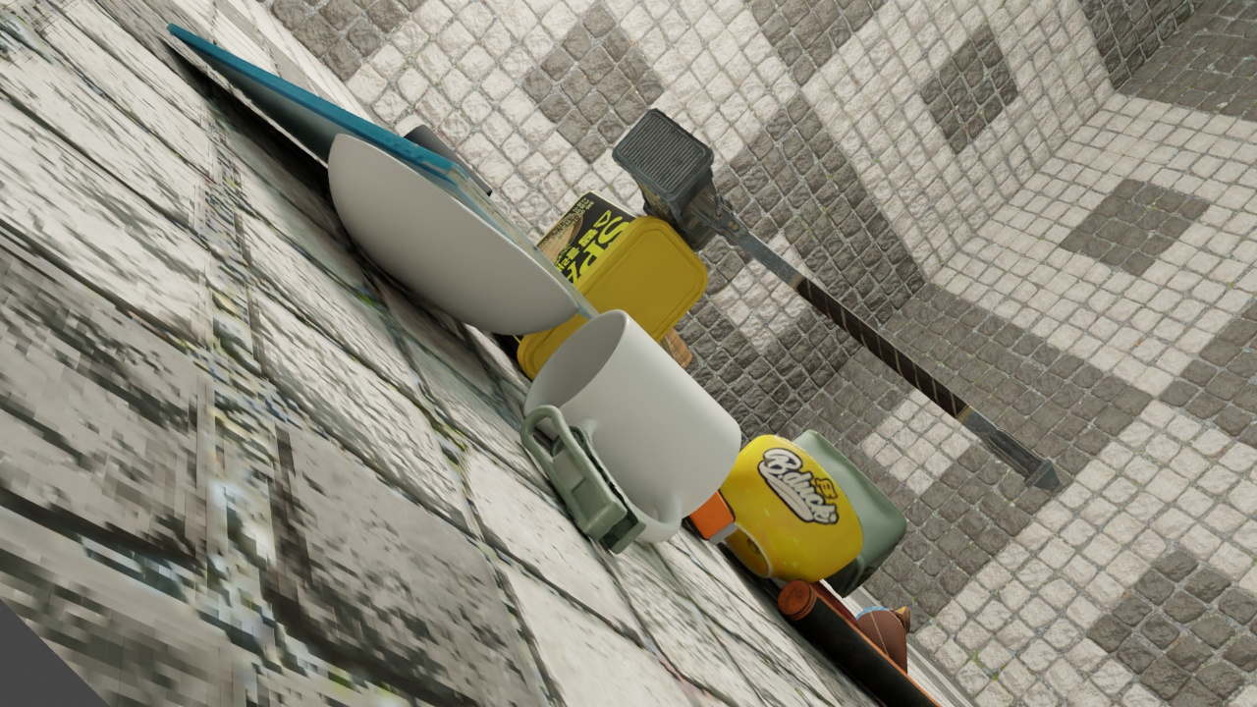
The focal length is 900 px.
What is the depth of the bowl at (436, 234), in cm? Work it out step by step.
Opposite edges: (330, 147), (567, 320)
Physical span ≈ 15.1 cm
Apparent span = √((567 − 330)² + (320 − 147)²) = 293 px
Distance from the camera = focal length × physical span ÷ apparent span = 900 × 15.1 ÷ 293 = 46.4 cm
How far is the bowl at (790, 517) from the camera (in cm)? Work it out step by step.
Opposite edges: (783, 437), (783, 581)
Physical span ≈ 11.0 cm
Apparent span = 581 − 437 = 144 px
Distance from the camera = focal length × physical span ÷ apparent span = 900 × 11.0 ÷ 144 = 68.8 cm
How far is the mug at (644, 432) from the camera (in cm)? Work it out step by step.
Opposite edges: (550, 357), (700, 507)
Physical span ≈ 10.8 cm
Apparent span = √((700 − 550)² + (507 − 357)²) = 212 px
Distance from the camera = focal length × physical span ÷ apparent span = 900 × 10.8 ÷ 212 = 45.8 cm
